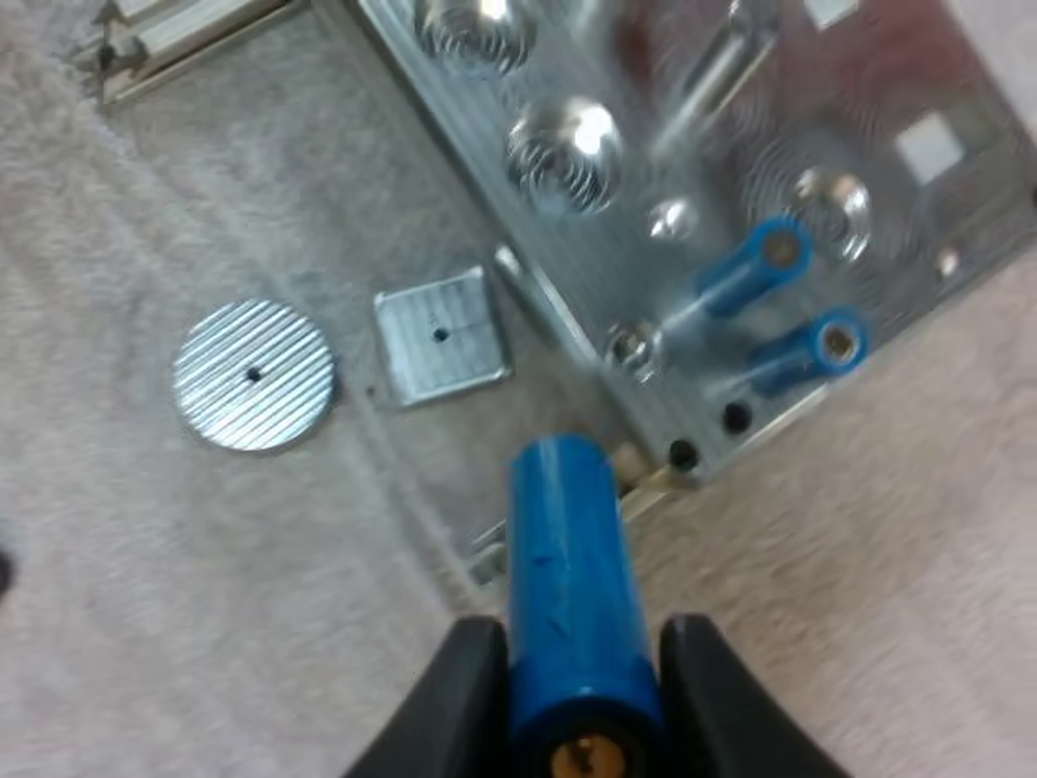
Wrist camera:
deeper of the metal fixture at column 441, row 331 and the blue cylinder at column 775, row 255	the metal fixture
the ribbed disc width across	5.0 centimetres
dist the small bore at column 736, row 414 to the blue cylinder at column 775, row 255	6.2 centimetres
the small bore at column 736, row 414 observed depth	32.3 centimetres
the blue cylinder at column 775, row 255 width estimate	1.6 centimetres
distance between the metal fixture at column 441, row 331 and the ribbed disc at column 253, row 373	6.4 centimetres
